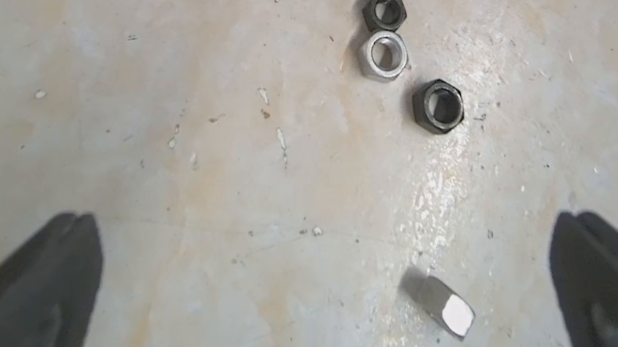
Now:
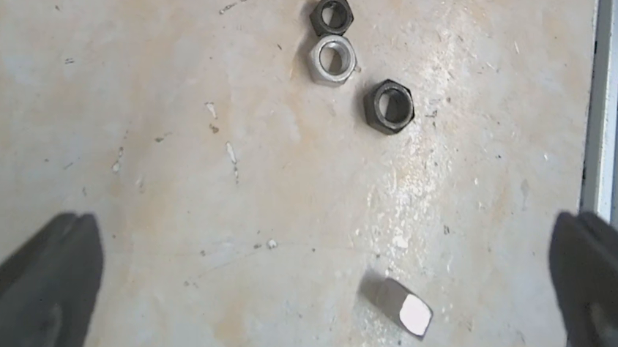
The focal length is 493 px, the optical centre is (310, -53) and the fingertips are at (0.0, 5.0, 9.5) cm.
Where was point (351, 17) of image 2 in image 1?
[404, 14]
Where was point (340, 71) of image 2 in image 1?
[390, 67]
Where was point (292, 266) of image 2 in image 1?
[336, 254]
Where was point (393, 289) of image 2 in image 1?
[436, 287]
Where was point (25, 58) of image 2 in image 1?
[92, 33]
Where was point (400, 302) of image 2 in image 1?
[443, 301]
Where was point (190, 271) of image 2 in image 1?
[238, 250]
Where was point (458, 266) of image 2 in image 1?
[500, 271]
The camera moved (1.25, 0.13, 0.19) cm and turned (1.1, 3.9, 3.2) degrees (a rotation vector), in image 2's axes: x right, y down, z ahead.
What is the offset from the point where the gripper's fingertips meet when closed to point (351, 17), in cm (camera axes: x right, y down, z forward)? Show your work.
Same point in image 1: (404, 14)
Lens distortion: small
Without the rotation = (404, 14) rotated by (-1.1, -3.9, -3.2) degrees = (374, 19)
Disparity in x = 374 - 351 = 23 px
Pixels from centre = 374 - 310 = 64 px
Depth = (focal length * move right - pixels from centre * move ahead) / disparity = (493 * 1.25 - 64 * 0.19) / 23 = (616.25 - 12.16) / 23 = 604.09 / 23 = 26.3 cm
Right of the camera: about 2.2 cm
Down from the camera: about 3.5 cm
Offset = (right, down, depth) - fingertips = (2.2, 3.5, 26.3) - (0.0, 5.0, 9.5) = (2.2, -1.5, 16.8) cm
Would closing now pinch that exact spot? no
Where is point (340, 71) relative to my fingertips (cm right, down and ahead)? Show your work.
Same point in image 1: (390, 67)
Lens distortion: small
Without the rotation = (390, 67) rotated by (-1.1, -3.9, -3.2) degrees = (363, 72)
Disparity in x = 363 - 340 = 23 px
Pixels from centre = 363 - 310 = 53 px
Depth = (focal length * move right - pixels from centre * move ahead) / disparity = (493 * 1.25 - 53 * 0.19) / 23 = (616.25 - 10.07) / 23 = 606.18 / 23 = 26.4 cm
Right of the camera: about 1.6 cm
Down from the camera: about 6.2 cm
Offset = (right, down, depth) - fingertips = (1.6, 6.2, 26.4) - (0.0, 5.0, 9.5) = (1.6, 1.2, 16.9) cm
Would closing now pinch that exact spot? no
